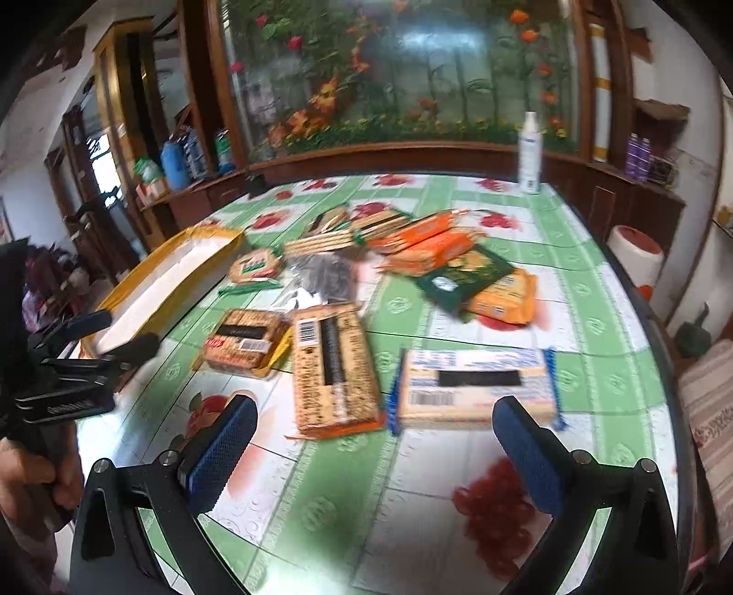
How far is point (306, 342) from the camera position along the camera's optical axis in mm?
208

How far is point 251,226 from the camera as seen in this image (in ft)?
1.625

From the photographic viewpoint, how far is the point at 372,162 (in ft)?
3.906

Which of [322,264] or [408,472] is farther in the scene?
[322,264]

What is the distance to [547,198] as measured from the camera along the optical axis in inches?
17.30

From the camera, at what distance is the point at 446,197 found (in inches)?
18.61

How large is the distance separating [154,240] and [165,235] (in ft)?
0.531

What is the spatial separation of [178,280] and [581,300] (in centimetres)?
55.6

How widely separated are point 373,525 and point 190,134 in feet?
6.750

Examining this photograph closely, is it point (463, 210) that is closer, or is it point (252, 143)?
point (463, 210)

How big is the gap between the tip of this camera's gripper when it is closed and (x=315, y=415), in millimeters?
61

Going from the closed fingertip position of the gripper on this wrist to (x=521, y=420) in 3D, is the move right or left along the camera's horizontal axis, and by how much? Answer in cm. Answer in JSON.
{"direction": "right", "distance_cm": 5.0}

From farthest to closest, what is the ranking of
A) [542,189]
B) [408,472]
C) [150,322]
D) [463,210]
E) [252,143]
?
[252,143], [542,189], [463,210], [150,322], [408,472]

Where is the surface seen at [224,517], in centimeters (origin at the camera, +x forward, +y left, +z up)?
(13.1, 9.9, -13.4)

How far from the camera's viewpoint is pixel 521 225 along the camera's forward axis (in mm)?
372

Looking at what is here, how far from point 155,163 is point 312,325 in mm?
2290

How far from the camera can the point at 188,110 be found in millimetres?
1266

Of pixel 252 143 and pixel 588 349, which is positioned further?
pixel 252 143

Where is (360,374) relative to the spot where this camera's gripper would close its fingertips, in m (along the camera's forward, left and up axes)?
(0.058, 0.010, -0.003)

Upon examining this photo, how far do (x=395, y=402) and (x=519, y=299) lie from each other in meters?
0.145

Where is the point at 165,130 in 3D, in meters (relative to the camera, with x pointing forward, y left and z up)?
(1.407, 1.659, 1.474)

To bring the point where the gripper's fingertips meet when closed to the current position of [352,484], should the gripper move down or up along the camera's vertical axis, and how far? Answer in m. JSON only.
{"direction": "down", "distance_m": 0.067}

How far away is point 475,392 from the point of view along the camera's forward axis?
0.168 meters

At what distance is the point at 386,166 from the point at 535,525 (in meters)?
1.360

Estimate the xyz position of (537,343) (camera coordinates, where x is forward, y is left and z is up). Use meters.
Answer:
(0.212, -0.139, -0.024)

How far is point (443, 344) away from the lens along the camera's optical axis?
0.741 feet

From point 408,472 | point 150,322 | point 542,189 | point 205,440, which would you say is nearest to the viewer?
point 205,440
